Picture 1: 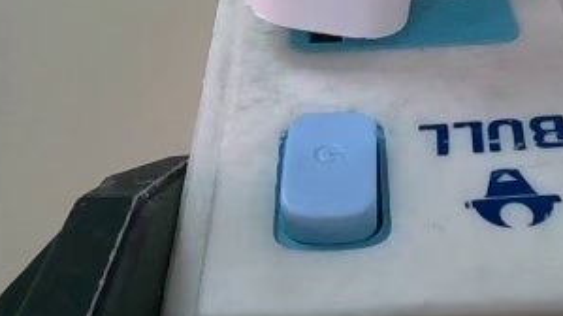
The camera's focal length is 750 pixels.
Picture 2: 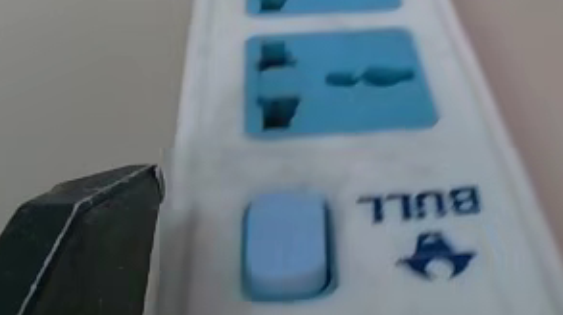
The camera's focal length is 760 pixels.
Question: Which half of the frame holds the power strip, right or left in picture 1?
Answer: Right.

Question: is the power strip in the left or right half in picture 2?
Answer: Right.

